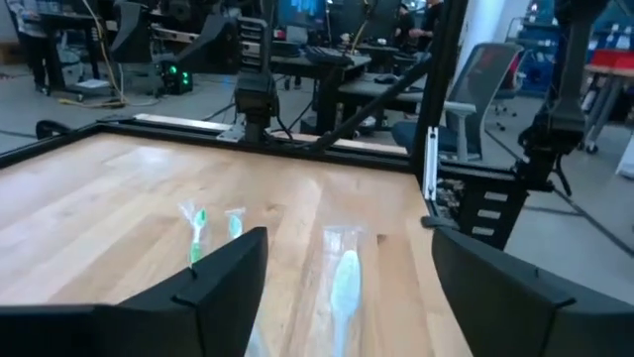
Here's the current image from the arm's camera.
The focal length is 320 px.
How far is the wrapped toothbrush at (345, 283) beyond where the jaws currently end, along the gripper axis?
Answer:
213 mm
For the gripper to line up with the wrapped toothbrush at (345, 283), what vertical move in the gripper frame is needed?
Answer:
down by 182 mm
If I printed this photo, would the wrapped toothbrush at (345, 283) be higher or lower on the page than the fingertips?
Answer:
lower
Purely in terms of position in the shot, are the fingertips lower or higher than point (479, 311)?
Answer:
higher
